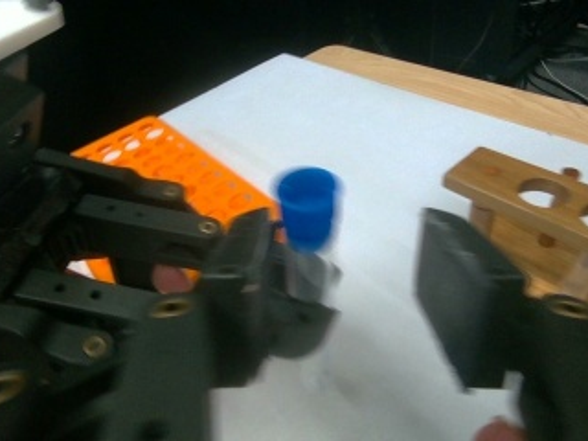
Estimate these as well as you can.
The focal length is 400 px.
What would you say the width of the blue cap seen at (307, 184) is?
about 0.5 inches
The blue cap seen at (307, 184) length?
about 0.9 inches
